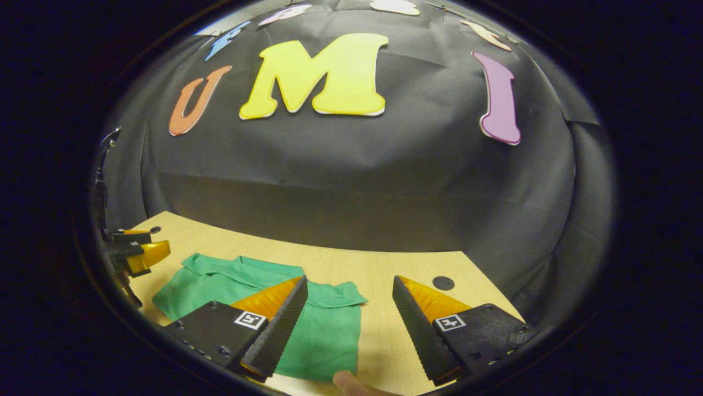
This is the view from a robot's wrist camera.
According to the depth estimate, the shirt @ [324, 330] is 0.192m from the camera.
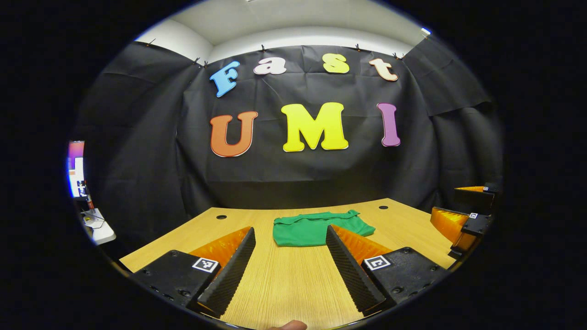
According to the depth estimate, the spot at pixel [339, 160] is 0.744m from the camera.
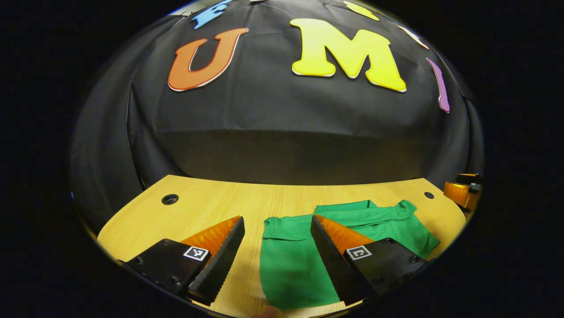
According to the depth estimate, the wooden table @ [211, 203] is 0.287m from the camera.
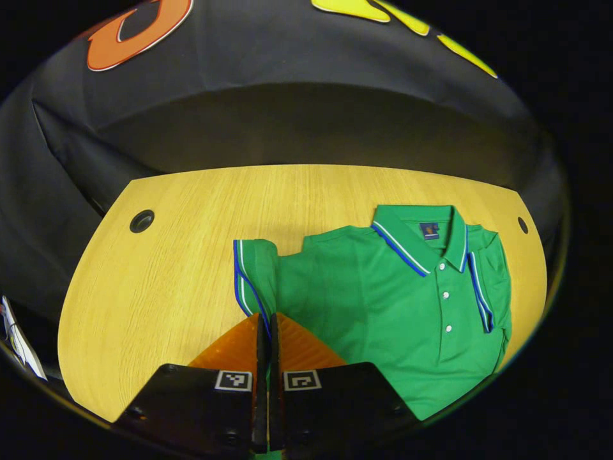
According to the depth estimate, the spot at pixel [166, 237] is 0.239m from the camera.
